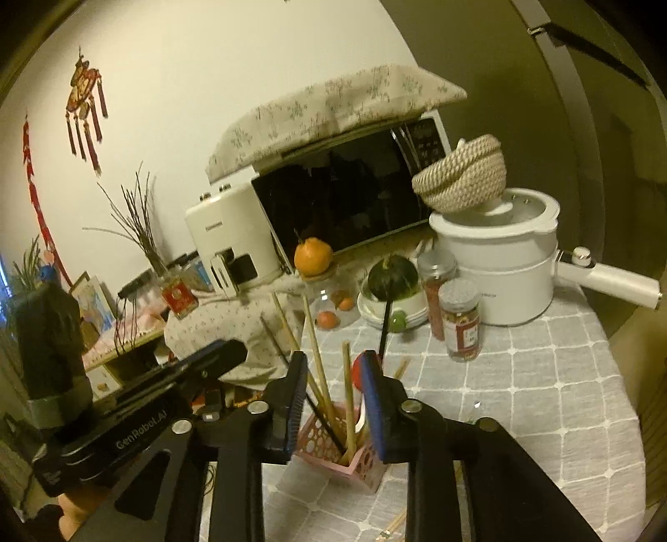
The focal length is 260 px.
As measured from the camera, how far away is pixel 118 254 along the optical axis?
0.85 metres

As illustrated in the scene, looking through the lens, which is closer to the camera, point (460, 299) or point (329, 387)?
point (460, 299)

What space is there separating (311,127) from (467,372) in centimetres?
53.2

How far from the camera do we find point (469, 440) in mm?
63

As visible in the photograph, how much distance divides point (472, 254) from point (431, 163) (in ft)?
0.99

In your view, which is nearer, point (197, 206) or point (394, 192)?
point (394, 192)

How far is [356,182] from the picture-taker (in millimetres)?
525

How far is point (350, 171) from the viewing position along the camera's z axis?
0.51m

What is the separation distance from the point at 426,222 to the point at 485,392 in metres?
0.42

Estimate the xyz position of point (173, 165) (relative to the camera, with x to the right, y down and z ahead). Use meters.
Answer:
(-0.608, -0.480, 0.734)

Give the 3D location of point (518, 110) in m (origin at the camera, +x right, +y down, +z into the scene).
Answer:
(0.411, -0.411, 0.350)

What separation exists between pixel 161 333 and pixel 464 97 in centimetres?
110.4

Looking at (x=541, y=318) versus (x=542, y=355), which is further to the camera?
(x=541, y=318)

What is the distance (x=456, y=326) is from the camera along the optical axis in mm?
320

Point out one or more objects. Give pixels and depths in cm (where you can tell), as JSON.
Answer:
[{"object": "woven basket", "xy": [463, 175], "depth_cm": 30.9}, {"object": "white electric pot", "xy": [496, 259], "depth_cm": 30.2}, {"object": "pink utensil holder", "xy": [354, 459], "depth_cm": 19.8}, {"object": "grey checked tablecloth", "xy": [555, 400]}]

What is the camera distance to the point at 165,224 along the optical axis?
2.735 feet

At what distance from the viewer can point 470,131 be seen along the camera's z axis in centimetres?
58.9

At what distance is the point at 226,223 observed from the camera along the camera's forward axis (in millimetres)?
606
